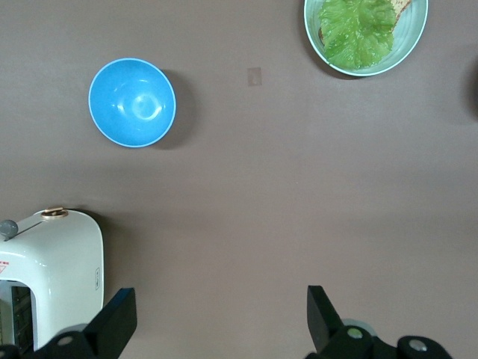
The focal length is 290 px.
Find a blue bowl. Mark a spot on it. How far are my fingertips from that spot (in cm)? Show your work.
Where the fingertips would meet: at (223, 292), depth ≈ 16.4 cm
Blue bowl: at (131, 99), depth ≈ 48.4 cm
Forward = object depth − fingertip depth = 48.4 − 16.4 = 32.0 cm
Right of the fingertips ≈ -17.4 cm
Down from the fingertips ≈ -20.3 cm
Straight-line distance = √(forward² + right² + down²) = √(32.0² + (-17.4)² + (-20.3)²) = 41.7 cm
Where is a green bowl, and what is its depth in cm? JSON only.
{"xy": [411, 25], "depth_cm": 47.3}
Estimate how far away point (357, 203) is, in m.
0.539
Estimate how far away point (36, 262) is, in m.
0.386
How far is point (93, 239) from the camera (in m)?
0.499
